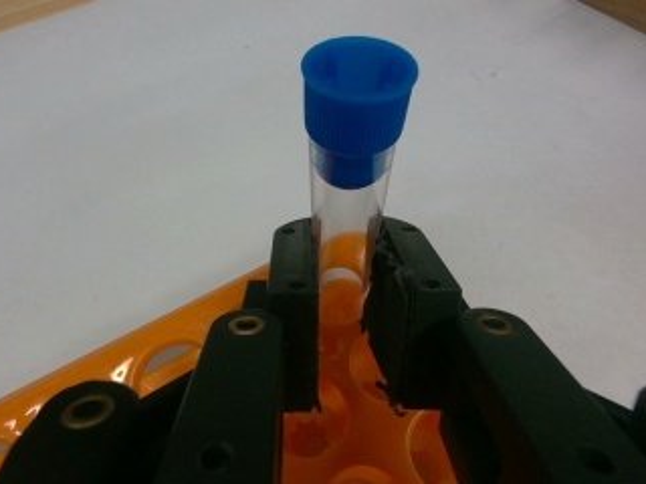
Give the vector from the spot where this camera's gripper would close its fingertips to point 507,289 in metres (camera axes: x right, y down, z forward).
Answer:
(0.065, 0.010, 0.053)

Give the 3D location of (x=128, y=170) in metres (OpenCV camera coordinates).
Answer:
(-0.092, -0.034, 0.202)

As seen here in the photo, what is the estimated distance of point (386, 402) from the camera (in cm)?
8.5

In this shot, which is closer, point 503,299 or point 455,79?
point 503,299

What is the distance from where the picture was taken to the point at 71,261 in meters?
0.175

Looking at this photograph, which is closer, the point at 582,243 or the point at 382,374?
the point at 382,374

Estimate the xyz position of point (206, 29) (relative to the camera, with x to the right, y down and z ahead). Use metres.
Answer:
(-0.071, -0.130, 0.263)

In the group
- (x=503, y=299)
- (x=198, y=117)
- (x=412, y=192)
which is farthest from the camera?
(x=198, y=117)

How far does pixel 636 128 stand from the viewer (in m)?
0.212

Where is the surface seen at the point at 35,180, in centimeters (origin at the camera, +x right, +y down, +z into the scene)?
(-13.5, -2.9, 19.9)

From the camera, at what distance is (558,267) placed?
172 mm

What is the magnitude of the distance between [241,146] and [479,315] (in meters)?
0.161

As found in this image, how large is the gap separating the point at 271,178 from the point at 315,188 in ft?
0.433

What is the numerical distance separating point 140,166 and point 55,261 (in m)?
0.057

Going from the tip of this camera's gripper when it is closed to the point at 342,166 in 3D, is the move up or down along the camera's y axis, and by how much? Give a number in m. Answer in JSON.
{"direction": "up", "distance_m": 0.018}

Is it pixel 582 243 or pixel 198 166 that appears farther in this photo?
pixel 198 166

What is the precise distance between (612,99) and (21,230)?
286 mm

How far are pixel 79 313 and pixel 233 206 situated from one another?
0.242 feet

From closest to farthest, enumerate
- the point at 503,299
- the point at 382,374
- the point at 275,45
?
the point at 382,374 < the point at 503,299 < the point at 275,45

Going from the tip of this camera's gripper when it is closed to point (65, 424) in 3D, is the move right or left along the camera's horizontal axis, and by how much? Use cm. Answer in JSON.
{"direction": "left", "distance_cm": 3.7}

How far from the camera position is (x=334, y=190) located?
66 mm

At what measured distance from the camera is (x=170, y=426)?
66 mm

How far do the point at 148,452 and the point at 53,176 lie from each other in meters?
0.183

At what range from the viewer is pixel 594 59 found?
0.790ft

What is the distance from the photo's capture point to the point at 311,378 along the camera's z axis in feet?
0.265

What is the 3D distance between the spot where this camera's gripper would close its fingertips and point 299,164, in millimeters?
100

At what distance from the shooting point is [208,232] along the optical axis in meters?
0.182
